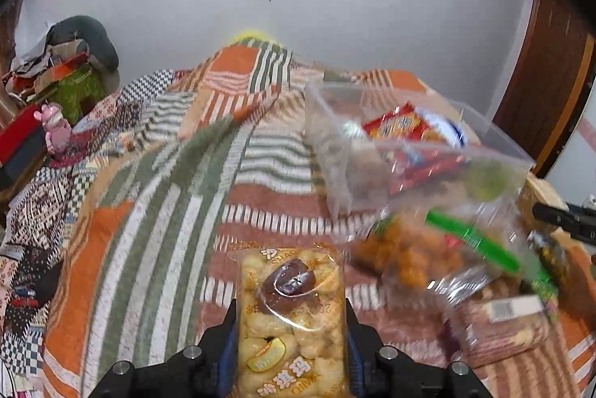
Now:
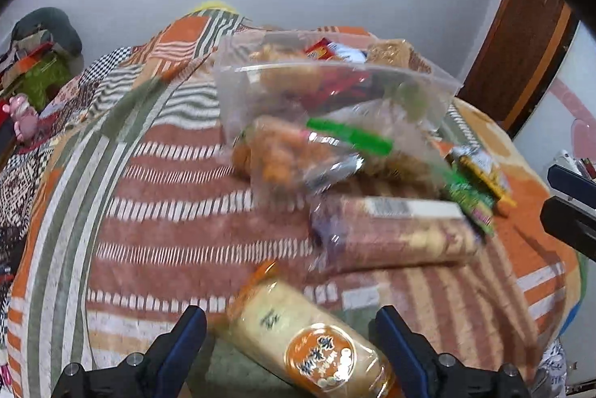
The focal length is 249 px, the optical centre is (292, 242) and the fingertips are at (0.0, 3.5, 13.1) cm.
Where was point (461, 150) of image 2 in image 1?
[539, 240]
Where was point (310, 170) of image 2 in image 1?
[447, 278]
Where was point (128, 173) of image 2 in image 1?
[220, 246]
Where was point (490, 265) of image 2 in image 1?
[552, 343]
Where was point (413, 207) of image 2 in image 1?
[514, 307]
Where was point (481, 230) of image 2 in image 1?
[550, 319]
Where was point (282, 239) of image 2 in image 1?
[414, 341]
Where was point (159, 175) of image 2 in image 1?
[259, 251]
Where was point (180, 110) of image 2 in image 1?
[267, 167]
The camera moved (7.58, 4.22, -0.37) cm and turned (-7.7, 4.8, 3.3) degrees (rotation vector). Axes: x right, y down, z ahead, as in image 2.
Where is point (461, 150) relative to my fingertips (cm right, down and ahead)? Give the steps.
In image 1: (539, 240)
Lens distortion: too large to triangulate
Estimated depth ≈ 17.8 cm
Right of the camera ≈ 15.5 cm
Down from the camera ≈ -8.4 cm
From the fingertips = (right, down, depth) - fingertips = (15.5, -8.4, 17.8) - (0.0, 3.5, 13.1) = (15.5, -11.9, 4.7) cm
Between the fingers? no
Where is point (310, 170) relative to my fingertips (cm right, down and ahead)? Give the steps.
In image 1: (447, 278)
Lens distortion: too large to triangulate
Estimated depth ≈ 14.4 cm
Right of the camera = (x - centre x) · depth / focal length = (310 - 292) · 14.4 / 249 = 1.0 cm
Down from the camera = (y - centre y) · depth / focal length = (170 - 242) · 14.4 / 249 = -4.2 cm
From the fingertips = (right, down, depth) - fingertips = (1.0, -4.2, 14.4) - (0.0, 3.5, 13.1) = (1.0, -7.7, 1.3) cm
Between the fingers? no
